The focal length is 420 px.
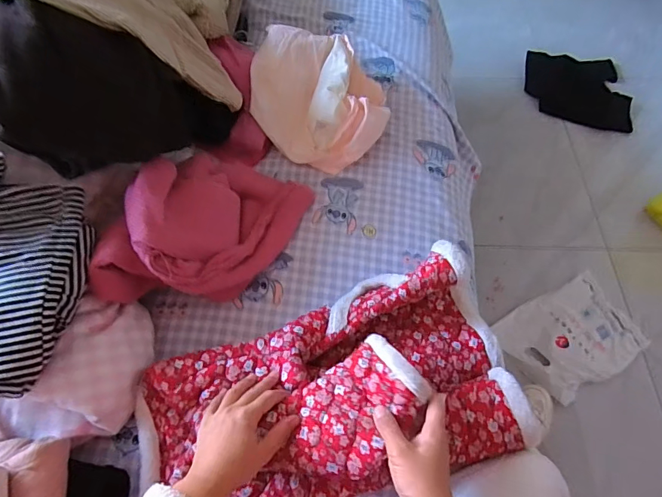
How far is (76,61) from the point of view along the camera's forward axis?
543 mm

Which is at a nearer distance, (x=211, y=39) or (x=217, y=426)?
(x=217, y=426)

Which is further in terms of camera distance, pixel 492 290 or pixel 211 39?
pixel 492 290

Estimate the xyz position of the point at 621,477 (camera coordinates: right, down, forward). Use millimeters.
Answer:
(751, 593, 1088)

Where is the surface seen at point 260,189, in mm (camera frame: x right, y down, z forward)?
(-130, -109, 774)

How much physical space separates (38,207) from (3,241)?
6.0cm

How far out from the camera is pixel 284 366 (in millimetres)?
562

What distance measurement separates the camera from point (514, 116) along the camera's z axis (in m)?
1.725

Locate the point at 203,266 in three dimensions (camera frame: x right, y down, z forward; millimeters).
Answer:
(-197, 27, 650)

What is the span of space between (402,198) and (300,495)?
510 millimetres

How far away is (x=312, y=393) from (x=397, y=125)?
59.8 cm

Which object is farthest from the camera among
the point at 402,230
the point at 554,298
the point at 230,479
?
the point at 554,298

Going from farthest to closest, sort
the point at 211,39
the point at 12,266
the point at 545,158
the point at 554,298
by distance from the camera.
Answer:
the point at 545,158 → the point at 554,298 → the point at 211,39 → the point at 12,266

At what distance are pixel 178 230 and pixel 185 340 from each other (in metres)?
0.177

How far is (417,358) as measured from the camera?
1.957 feet

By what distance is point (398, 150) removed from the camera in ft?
2.760

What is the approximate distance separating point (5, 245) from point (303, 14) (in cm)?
90.3

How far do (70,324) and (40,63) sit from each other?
334mm

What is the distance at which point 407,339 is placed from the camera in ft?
2.032

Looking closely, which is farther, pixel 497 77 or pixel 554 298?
pixel 497 77

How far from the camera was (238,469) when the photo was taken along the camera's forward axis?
0.441m

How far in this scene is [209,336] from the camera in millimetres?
671

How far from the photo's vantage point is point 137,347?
60.1 centimetres
